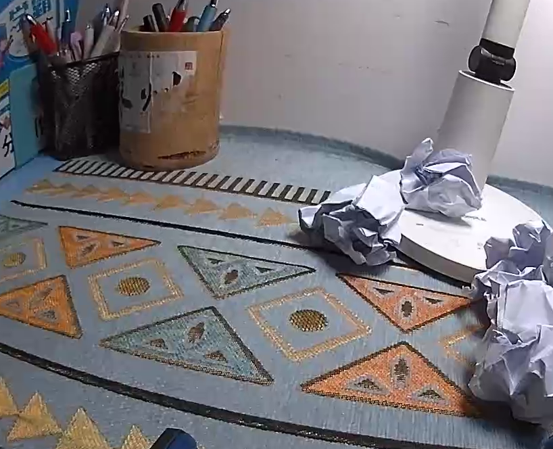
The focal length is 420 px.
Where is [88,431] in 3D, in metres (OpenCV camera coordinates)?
(-0.081, 0.077, 0.143)

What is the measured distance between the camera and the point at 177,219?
28.7 centimetres

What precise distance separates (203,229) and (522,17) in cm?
27.5

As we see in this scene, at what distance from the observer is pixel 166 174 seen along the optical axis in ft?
1.142

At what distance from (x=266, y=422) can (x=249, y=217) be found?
0.163 metres

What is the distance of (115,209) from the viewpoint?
29.6 cm

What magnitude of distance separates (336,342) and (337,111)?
0.258m

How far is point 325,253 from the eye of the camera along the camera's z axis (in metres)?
0.258

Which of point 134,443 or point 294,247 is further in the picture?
point 294,247

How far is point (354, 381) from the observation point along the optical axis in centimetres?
17.2

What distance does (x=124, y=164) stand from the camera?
366 millimetres

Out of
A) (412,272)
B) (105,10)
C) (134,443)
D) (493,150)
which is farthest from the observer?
(105,10)

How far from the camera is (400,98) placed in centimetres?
36.6

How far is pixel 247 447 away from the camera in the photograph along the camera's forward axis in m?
0.142

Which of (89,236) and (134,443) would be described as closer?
(134,443)

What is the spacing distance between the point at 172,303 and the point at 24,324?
0.086m

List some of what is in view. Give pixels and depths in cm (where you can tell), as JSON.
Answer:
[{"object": "white desk lamp", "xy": [473, 146], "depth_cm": 28.7}, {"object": "mesh pen holder", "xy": [78, 102]}, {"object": "wooden pen cup", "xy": [171, 98], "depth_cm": 32.3}]

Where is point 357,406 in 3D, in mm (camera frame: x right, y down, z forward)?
(33, 76, 160)
